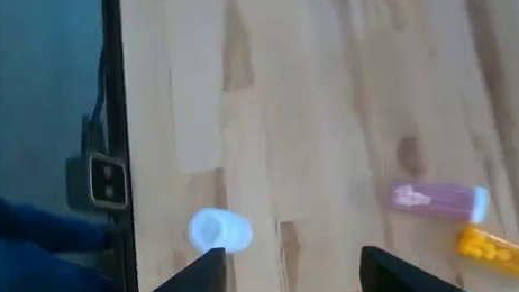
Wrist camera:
Q: Can the hand, opened 6 cm, get around the placed bottle at (x=457, y=202)?
A: yep
Q: Could you estimate how far the placed bottle at (x=457, y=202) is from the camera? (in cm) Roughly is fine.
A: 28 cm
